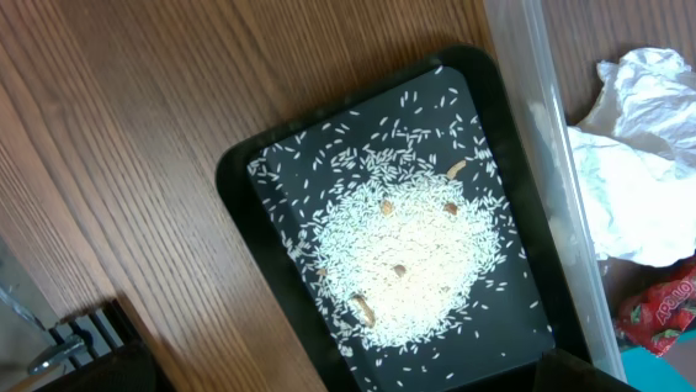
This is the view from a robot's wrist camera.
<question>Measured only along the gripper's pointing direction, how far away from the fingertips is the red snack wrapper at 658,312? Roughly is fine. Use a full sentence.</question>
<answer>Counting only the direction the gripper points, the red snack wrapper at 658,312 is ahead of the jaw tips by 6 inches.</answer>
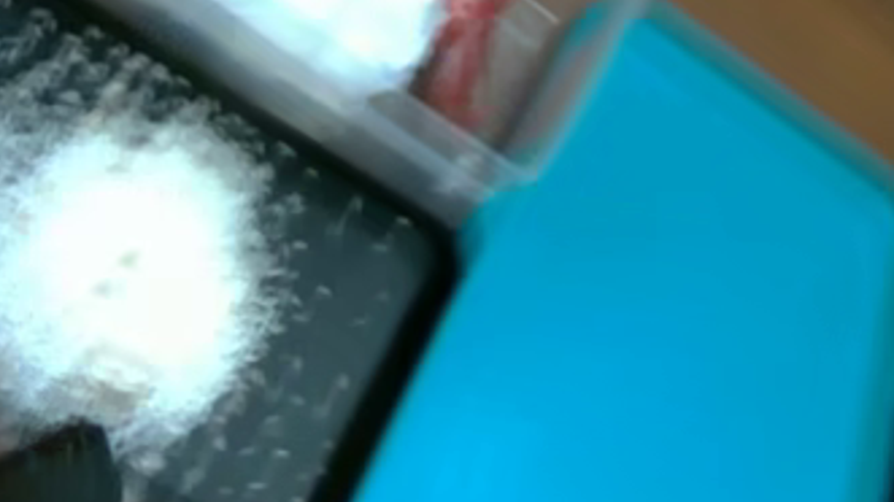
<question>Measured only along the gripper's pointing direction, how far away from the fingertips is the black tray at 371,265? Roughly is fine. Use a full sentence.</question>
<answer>Counting only the direction the gripper points, the black tray at 371,265 is ahead of the jaw tips by 12 inches.</answer>
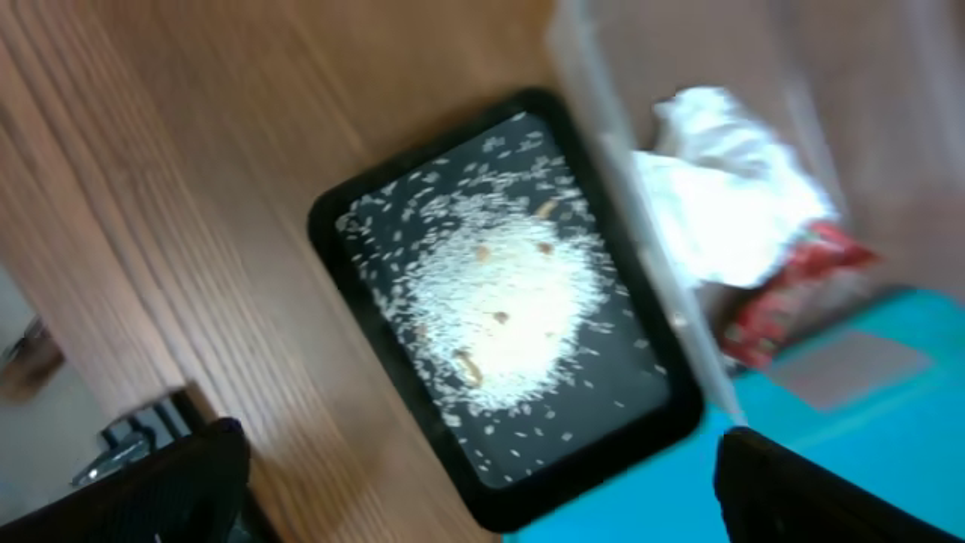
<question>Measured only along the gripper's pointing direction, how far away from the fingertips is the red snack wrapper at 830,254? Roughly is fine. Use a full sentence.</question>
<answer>Counting only the direction the gripper points, the red snack wrapper at 830,254 is ahead of the jaw tips by 10 inches.</answer>
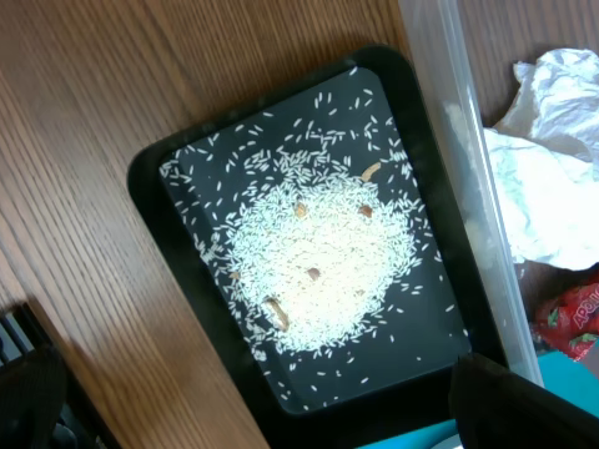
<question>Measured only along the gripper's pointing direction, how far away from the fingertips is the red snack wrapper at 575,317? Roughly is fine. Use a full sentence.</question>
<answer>Counting only the direction the gripper points, the red snack wrapper at 575,317 is ahead of the jaw tips by 6 inches.</answer>
